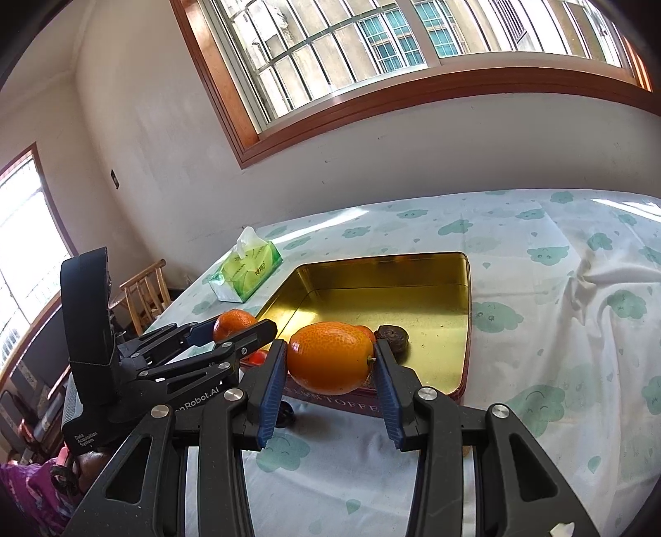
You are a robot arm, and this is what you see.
Prompt: Quick check: how far is the point at [152, 269] from the point at [380, 436]? Answer in millimeters.
Response: 1330

Prompt: The point at [494, 169] or the point at [219, 113], which one's closer?
Response: point at [494, 169]

Prompt: Distance from the point at [219, 113] to the point at [494, 169]? Answer in millimeters.
Response: 946

